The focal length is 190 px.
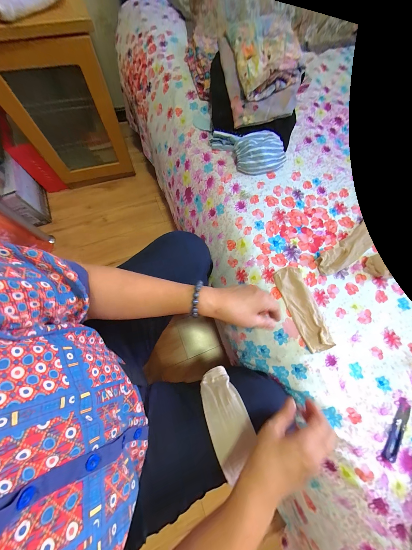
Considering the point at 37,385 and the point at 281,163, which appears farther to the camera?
the point at 281,163

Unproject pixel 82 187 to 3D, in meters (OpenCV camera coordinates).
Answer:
(-0.642, -0.456, 1.002)

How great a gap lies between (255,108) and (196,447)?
0.727 m

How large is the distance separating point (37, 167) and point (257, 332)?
1.215 m

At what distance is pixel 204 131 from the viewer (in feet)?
1.751

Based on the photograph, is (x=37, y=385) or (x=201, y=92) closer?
(x=37, y=385)

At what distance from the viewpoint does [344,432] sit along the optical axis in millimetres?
347

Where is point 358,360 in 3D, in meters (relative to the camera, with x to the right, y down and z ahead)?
(0.306, 0.171, 0.387)

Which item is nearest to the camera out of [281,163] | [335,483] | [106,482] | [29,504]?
[29,504]

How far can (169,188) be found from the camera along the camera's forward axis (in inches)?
26.39

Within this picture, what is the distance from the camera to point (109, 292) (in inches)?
11.81

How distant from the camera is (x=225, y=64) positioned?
0.466 meters

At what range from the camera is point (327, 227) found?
46.5 centimetres

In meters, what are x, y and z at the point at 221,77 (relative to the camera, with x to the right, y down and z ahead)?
(0.038, -0.486, 0.473)

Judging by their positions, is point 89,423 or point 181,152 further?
point 181,152

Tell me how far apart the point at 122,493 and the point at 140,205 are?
1018mm

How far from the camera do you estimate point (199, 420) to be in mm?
376

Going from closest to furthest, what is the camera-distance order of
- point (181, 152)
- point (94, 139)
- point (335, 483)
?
1. point (335, 483)
2. point (181, 152)
3. point (94, 139)

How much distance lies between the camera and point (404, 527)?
308mm

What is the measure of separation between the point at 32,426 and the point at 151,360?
663 mm

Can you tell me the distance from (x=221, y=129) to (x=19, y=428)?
25.05 inches

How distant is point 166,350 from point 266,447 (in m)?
0.609

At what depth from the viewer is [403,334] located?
40.1 centimetres
